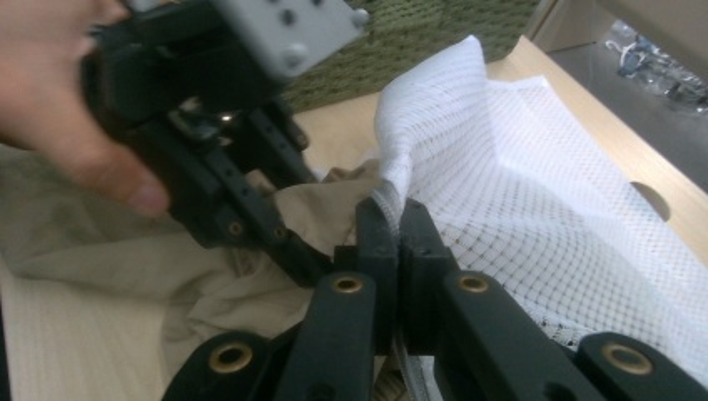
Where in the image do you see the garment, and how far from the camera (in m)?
(84, 243), 0.228 m

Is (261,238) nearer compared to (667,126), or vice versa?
(261,238)

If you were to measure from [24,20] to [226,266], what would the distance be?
152 mm

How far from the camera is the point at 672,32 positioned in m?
1.152

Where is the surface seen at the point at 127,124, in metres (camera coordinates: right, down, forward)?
(-0.079, -0.027, 0.127)

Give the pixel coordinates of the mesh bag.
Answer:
[535, 184]

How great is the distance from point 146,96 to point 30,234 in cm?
17.3

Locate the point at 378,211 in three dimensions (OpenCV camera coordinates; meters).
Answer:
(0.007, 0.003, 0.103)

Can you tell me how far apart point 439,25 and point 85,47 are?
298mm

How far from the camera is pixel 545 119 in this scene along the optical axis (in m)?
0.361

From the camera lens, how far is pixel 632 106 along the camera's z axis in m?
1.500

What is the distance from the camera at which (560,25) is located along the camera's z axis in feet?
4.863

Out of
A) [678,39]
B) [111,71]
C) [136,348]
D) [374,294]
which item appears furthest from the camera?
[678,39]

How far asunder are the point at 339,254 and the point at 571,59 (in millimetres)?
1911

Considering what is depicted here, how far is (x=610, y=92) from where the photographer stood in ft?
4.996

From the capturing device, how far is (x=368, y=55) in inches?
12.87

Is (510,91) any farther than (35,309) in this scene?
Yes

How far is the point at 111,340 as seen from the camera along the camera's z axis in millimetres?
215

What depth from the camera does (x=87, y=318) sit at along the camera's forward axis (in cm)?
21.9
